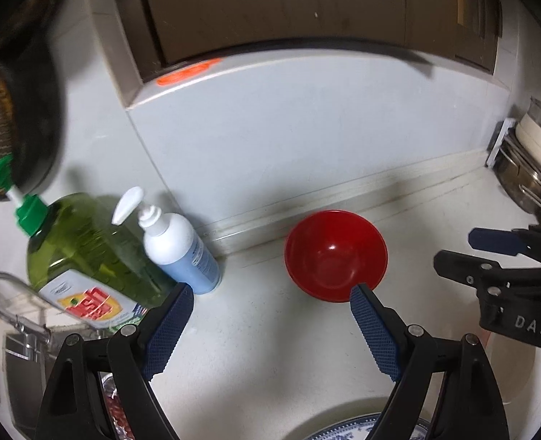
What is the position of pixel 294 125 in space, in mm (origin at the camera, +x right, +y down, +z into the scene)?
(25, -100, 219)

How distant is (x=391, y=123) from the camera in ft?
0.800

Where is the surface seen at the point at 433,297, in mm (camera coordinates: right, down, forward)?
(229, 108, 237)

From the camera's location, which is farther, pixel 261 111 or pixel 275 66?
pixel 261 111

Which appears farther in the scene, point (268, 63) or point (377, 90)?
point (377, 90)

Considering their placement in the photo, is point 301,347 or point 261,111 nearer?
point 261,111

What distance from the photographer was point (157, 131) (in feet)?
0.587

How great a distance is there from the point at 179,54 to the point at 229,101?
88 millimetres

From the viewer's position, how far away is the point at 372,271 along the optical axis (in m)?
0.235

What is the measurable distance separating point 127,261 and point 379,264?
0.867ft

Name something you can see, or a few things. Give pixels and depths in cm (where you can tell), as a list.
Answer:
- pale countertop (260,326): 25.7 cm
- green dish-soap bottle (90,254): 12.9 cm
- red bowl (336,256): 28.7 cm
- white pump bottle (180,247): 20.7 cm
- blue-patterned plate (343,435)

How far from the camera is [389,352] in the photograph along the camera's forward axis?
0.062m

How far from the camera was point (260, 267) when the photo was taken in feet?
1.019

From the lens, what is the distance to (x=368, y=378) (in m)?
0.193

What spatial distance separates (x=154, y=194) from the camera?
230mm

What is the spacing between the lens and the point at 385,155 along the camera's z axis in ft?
0.948

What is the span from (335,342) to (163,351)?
22.3 centimetres

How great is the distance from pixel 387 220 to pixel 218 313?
0.972 feet
